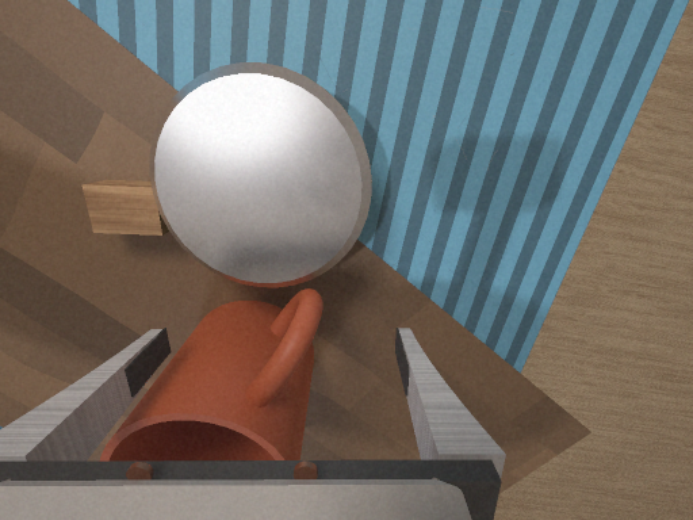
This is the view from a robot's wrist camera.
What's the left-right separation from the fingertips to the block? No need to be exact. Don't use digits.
left three inches
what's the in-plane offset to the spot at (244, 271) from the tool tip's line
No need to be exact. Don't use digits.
left one inch / up one inch
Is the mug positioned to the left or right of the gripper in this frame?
left
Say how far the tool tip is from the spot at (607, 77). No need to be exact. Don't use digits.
seven inches
